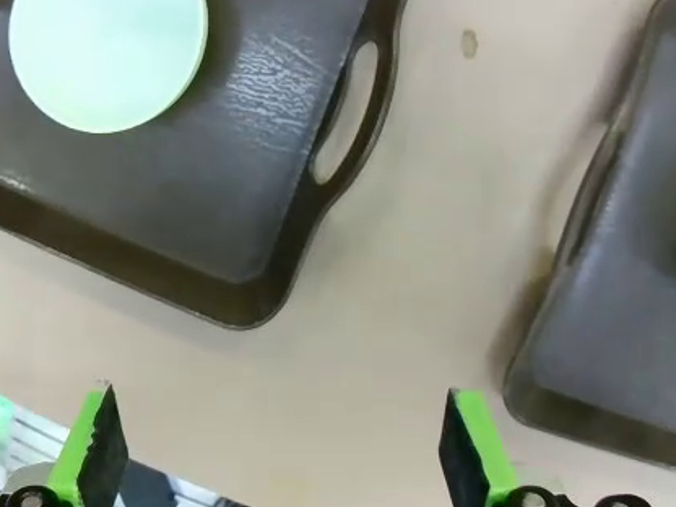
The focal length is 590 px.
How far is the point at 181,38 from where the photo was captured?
0.965 feet

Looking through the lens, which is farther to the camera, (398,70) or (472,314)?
(472,314)

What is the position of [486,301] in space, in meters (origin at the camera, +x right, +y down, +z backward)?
(0.093, 0.030, -0.361)

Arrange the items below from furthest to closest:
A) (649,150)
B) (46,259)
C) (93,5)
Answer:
1. (46,259)
2. (649,150)
3. (93,5)

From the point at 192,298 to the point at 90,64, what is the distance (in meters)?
0.15

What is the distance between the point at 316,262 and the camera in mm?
361

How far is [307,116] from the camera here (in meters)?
0.33

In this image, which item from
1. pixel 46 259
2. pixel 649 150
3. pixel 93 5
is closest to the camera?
pixel 93 5

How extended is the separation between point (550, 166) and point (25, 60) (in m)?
0.31

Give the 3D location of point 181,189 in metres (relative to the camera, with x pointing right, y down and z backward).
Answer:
(-0.095, -0.039, -0.350)

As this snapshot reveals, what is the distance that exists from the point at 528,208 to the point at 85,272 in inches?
11.42

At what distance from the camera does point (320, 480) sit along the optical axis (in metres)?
0.41

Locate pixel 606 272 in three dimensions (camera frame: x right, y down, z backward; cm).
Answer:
(16.9, 1.2, -34.6)

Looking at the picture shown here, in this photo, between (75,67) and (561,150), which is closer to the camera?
(75,67)

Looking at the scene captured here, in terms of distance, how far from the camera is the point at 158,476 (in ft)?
1.89

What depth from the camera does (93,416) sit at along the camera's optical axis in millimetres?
118

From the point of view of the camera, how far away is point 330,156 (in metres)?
0.34

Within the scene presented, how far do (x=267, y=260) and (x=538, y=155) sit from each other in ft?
0.58

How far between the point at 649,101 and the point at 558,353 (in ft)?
0.55

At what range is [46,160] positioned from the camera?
1.150 ft

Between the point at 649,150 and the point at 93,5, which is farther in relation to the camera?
the point at 649,150

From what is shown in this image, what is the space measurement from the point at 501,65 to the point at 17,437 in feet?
2.06

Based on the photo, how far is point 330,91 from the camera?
0.33 meters
